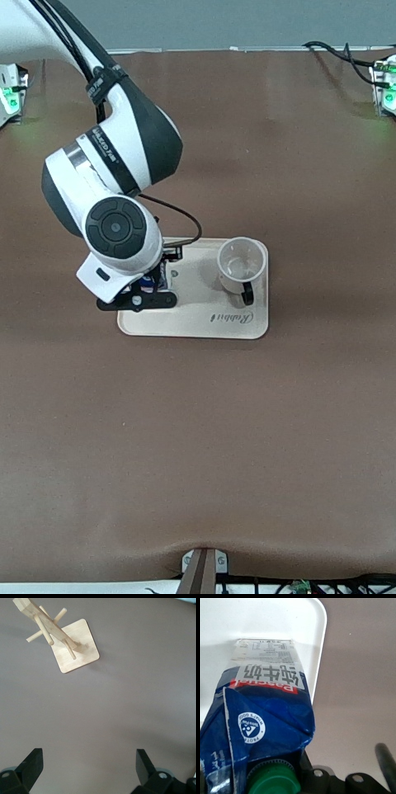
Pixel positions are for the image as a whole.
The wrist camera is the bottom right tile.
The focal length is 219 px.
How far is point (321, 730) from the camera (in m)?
0.358
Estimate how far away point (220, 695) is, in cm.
13.0
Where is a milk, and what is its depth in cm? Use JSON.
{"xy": [261, 718], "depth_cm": 11.8}
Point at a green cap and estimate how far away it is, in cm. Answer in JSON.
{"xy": [272, 792], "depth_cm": 10.8}
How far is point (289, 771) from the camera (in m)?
0.109
